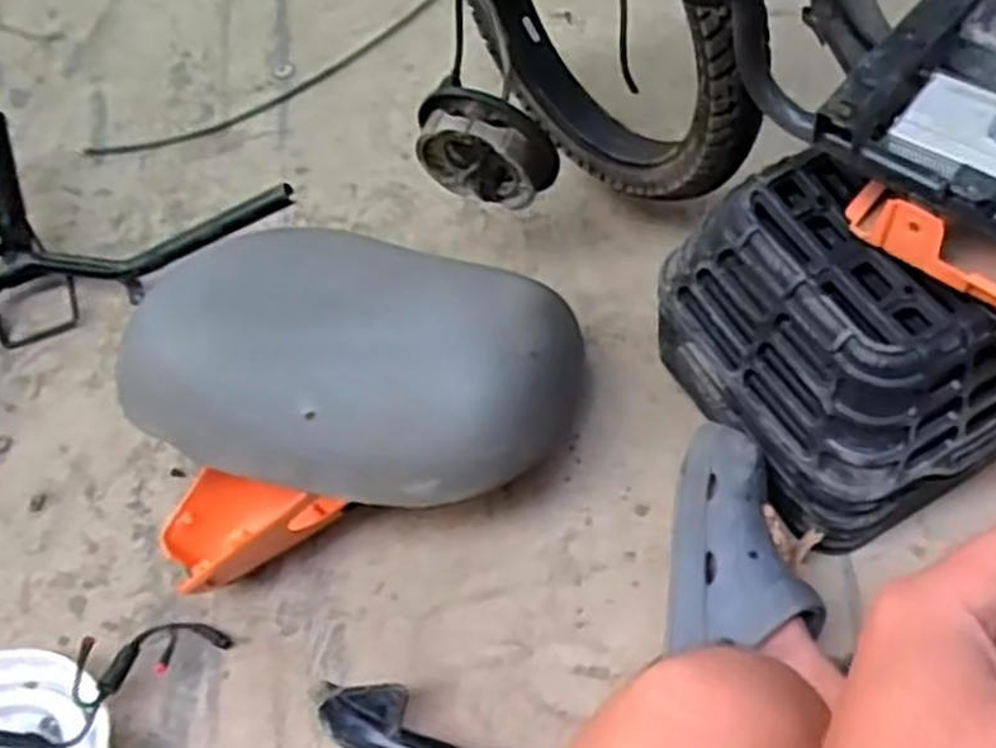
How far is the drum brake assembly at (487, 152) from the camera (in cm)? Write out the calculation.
Edge pixels: (417, 118), (559, 169)
True size ~ 12.6 cm
Size in pixels = sqrt((559 - 417)**2 + (169 - 118)**2) = 151 px
Focal length ~ 930 px
Depth = focal length * true size / size in pixels = 930 * 12.6 / 151 = 77.6 cm
